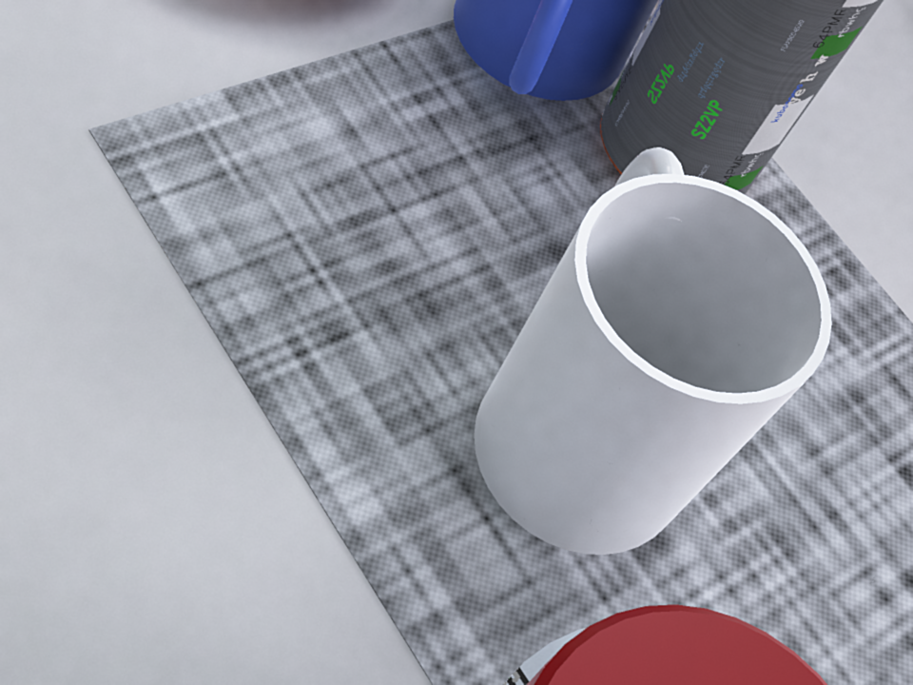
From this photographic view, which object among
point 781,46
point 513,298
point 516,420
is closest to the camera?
point 516,420

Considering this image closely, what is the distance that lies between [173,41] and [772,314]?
0.810 feet

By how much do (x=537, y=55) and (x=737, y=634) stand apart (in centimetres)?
25.9

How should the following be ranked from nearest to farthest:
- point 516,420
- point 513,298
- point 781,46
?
point 516,420 → point 781,46 → point 513,298

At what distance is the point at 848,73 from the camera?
0.574 meters

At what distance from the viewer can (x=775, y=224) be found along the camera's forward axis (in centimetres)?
36.9

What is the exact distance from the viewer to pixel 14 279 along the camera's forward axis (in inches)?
16.29

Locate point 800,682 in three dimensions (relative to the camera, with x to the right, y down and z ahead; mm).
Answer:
(64, 64, 242)

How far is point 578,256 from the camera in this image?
344 millimetres

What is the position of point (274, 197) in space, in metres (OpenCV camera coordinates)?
(-0.064, -0.051, 0.456)

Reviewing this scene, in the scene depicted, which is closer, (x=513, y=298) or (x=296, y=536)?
(x=296, y=536)

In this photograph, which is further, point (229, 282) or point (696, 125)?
point (696, 125)

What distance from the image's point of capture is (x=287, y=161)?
0.466m

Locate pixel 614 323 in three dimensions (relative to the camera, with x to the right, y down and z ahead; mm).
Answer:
(53, -6, 430)

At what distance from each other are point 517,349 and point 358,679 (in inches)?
4.23

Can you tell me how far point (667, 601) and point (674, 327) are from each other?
0.289ft

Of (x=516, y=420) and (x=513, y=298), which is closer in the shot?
(x=516, y=420)

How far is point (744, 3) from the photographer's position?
1.373 feet

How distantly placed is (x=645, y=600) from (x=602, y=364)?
0.350ft

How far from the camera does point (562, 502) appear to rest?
39.1 centimetres

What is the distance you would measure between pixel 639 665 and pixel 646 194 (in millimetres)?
169

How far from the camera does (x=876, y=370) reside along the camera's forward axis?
48.6 cm

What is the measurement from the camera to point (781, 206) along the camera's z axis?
51.8cm
